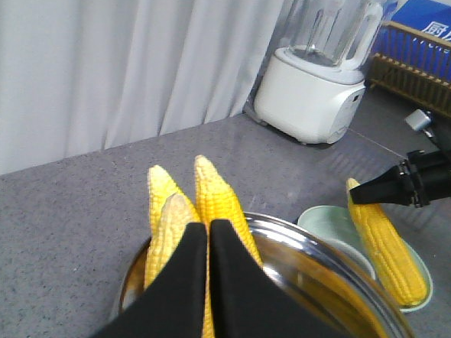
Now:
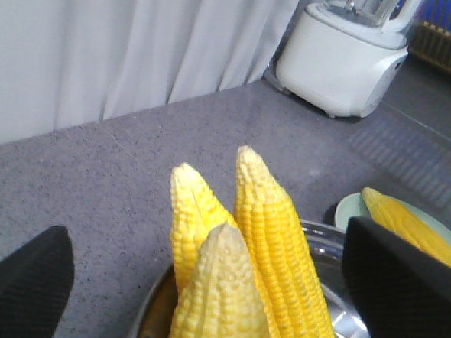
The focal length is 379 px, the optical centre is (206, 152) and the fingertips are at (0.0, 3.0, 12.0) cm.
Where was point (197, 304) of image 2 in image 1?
[159, 240]
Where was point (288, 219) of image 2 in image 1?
[230, 203]
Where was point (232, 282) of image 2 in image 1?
[179, 225]
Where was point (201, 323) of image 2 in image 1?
[162, 250]
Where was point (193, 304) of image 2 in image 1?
[157, 241]
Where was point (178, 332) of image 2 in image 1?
[149, 259]
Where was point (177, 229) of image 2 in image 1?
[152, 207]
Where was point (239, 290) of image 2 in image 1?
[183, 230]
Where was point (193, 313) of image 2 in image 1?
[157, 245]
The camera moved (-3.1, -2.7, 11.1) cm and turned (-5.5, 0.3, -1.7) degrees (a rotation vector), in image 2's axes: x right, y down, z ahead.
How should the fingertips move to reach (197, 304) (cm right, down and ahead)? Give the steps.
Match in image 1: (159, 240)
Lens distortion: small
Corrected for the turn = (159, 240) rotated by (5.5, -0.3, 1.7) degrees = (156, 201)
Shift in y = 201 - 304 = -103 px
Pixels from centre = 201 - 152 = 49 px
Depth = (focal length × move down - pixels from centre × move ahead) / shift = (379 × (-2.7) - 49 × 11.1) / (-103) = (-1023.3 - 543.9) / (-103) = -1567.2 / (-103) = 15.2 cm
Right of the camera = (x - centre x) × depth / focal length = (197 - 206) × 15.2 / 379 = -0.4 cm
Down from the camera = (y - centre y) × depth / focal length = (304 - 152) × 15.2 / 379 = 6.1 cm
Offset = (right, down, depth) - fingertips = (-0.4, 6.1, 15.2) - (0.0, 3.0, 12.0) = (-0.4, 3.1, 3.2) cm
Between the fingers? no
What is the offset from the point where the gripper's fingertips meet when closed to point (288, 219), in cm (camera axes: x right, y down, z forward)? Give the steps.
Match in image 1: (230, 203)
Lens distortion: small
Corrected for the turn = (230, 203) rotated by (5.5, -0.3, 1.7) degrees = (227, 167)
Shift in x = 227 - 288 = -61 px
Pixels from centre = 227 - 206 = 21 px
Depth = (focal length × move right - pixels from centre × move ahead) / shift = (379 × (-3.1) - 21 × 11.1) / (-61) = (-1174.9 - 233.1) / (-61) = -1408 / (-61) = 23.1 cm
Right of the camera = (x - centre x) × depth / focal length = (288 - 206) × 23.1 / 379 = 5.0 cm
Down from the camera = (y - centre y) × depth / focal length = (219 - 152) × 23.1 / 379 = 4.1 cm
Offset = (right, down, depth) - fingertips = (5.0, 4.1, 23.1) - (0.0, 3.0, 12.0) = (5.0, 1.1, 11.1) cm
Between the fingers? no
